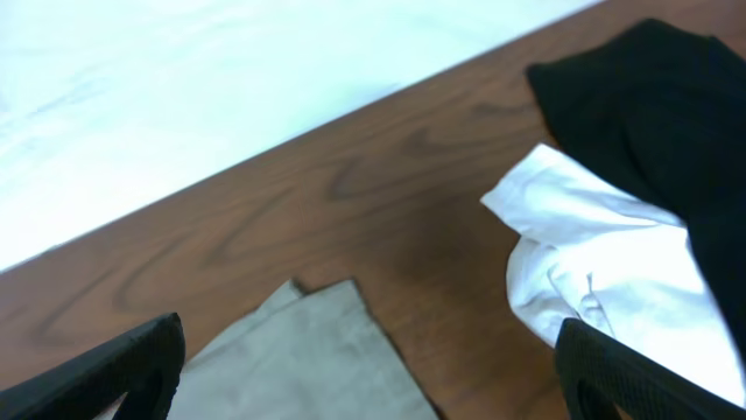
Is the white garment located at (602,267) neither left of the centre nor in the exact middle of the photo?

yes

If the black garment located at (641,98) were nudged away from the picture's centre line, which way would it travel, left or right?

right

